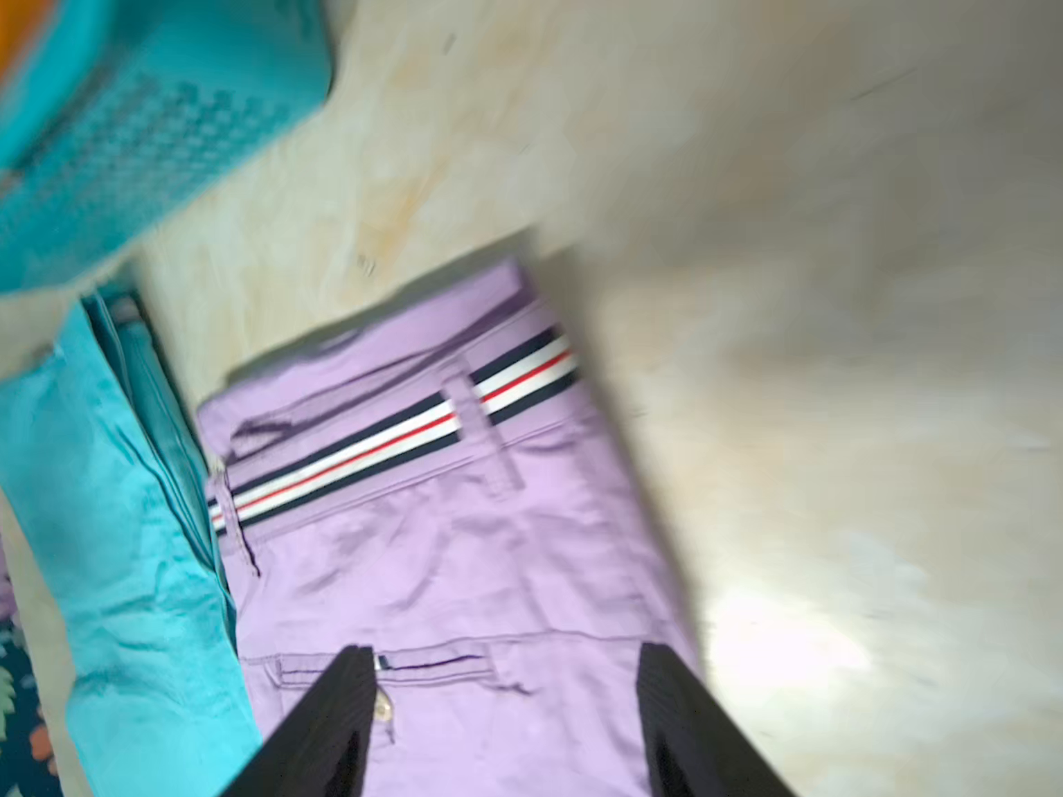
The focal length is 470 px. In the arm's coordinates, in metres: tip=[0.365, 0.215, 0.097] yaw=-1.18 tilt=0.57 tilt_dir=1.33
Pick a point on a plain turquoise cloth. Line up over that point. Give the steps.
Plain turquoise cloth: at (162, 728)
Going straight down, the gripper lands at: (583, 541)
Offset right in the picture ≈ -0.273 m
Offset up in the picture ≈ -0.171 m
Picture right, in the arm's axes = (cos(yaw), sin(yaw)) = (cos(-1.18), sin(-1.18)) = (0.381, -0.925)
Picture up, in the arm's axes = (-sin(yaw), cos(yaw)) = (0.925, 0.381)
Move = offset right × picture right + offset up × picture up = -0.273 × (0.381, -0.925) + (-0.171) × (0.925, 0.381) = (-0.262, 0.187) m
Target = tip + move = (0.365, 0.215) + (-0.262, 0.187) = (0.103, 0.402) m
Length of the move = √((-0.262)² + 0.187²) = 0.322 m
Lined up before moving (within 0.02 m)? 0.322 ≥ 0.02, so no
